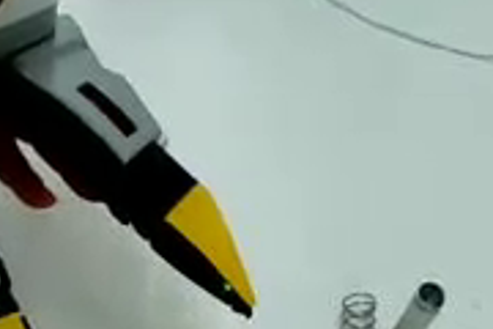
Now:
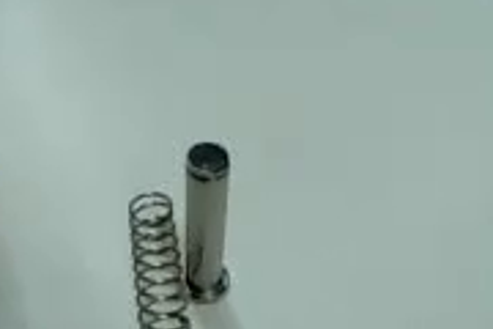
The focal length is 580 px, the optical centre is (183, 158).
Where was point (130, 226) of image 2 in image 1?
[342, 316]
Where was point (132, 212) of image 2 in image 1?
[345, 306]
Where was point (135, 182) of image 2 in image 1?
[351, 282]
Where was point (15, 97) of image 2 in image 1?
[254, 175]
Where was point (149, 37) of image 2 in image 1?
[368, 146]
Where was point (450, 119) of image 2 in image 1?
out of view
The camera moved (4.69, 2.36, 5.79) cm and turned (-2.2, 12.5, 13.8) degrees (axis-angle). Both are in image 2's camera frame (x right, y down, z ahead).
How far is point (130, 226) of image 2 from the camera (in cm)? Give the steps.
Match in image 1: (342, 316)
Lens distortion: too large to triangulate
Depth: about 19.9 cm
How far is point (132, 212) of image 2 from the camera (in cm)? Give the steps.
Match in image 1: (345, 306)
Lens distortion: too large to triangulate
Depth: about 20.1 cm
